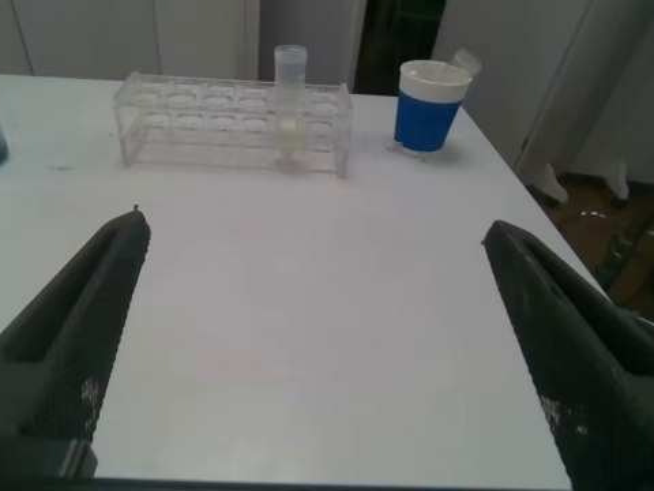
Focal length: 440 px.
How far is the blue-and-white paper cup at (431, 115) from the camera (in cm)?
50.0
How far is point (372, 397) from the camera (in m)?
0.278
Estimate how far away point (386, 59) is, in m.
2.629
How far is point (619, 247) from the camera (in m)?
1.030
